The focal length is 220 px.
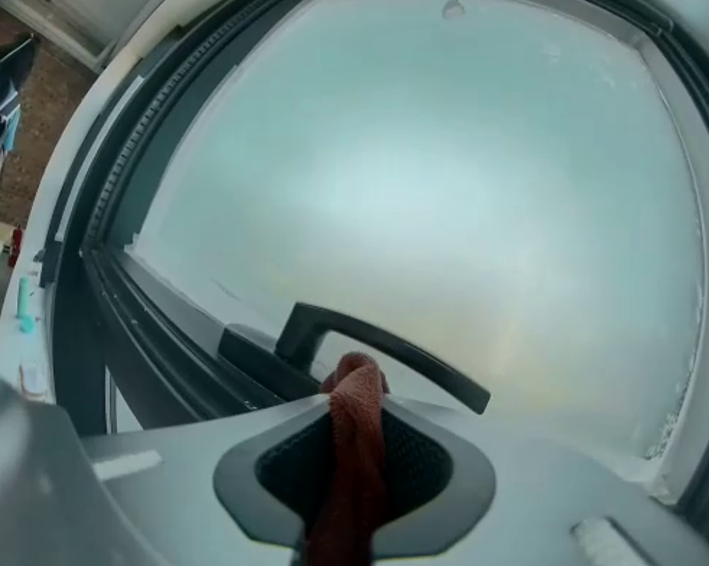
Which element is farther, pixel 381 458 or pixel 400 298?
pixel 400 298

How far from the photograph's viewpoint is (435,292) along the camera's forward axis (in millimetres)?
148

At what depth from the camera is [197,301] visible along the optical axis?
21.0cm

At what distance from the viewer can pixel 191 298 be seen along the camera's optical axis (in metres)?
0.214

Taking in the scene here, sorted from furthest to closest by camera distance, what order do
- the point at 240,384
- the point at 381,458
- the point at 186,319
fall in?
the point at 186,319 > the point at 240,384 > the point at 381,458

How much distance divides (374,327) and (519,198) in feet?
0.496

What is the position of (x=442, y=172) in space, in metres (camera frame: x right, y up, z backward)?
(0.071, 0.091, -0.161)

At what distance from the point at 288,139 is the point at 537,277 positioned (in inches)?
10.65

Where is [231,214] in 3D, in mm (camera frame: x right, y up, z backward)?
(-133, 75, -216)

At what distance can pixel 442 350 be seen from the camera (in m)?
0.141

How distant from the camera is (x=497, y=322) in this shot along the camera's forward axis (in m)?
0.134

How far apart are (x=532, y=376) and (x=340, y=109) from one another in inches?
11.89

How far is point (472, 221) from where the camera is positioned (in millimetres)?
149

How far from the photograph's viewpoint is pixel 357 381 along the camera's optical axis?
94 mm

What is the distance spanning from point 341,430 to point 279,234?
6.53 inches

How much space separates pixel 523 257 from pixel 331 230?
150 millimetres

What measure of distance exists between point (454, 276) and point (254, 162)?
0.239 metres

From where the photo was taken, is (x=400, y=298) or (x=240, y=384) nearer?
(x=240, y=384)

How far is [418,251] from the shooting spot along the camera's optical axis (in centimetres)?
15.6

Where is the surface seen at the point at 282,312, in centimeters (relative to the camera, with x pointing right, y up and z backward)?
(-6.0, -2.4, -17.7)

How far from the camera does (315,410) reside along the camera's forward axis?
0.082 m

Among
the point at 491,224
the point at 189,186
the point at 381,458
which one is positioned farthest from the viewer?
the point at 189,186
